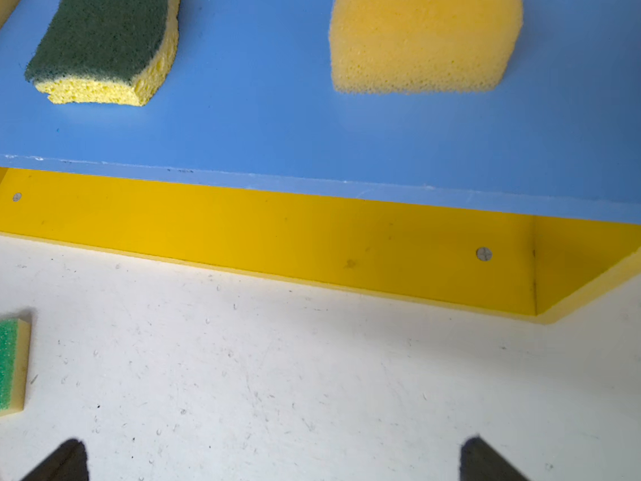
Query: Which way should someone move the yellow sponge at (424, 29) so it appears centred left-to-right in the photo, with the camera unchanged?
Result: Left.
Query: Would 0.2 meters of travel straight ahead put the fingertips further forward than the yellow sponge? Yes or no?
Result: Yes.
